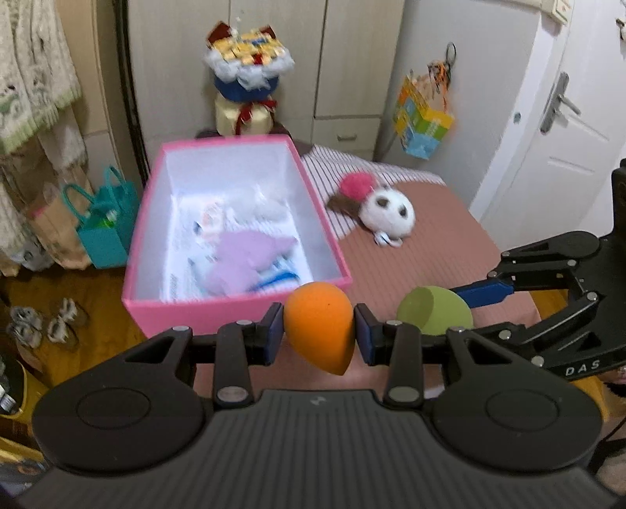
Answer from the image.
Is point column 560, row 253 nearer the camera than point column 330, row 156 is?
yes
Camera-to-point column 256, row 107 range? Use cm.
roughly 84.7cm
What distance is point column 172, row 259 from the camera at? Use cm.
roughly 37.6cm
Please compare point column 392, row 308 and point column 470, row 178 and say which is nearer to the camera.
point column 392, row 308
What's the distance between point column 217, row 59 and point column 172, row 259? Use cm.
roughly 59.4cm
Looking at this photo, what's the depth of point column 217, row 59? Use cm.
roughly 65.1cm
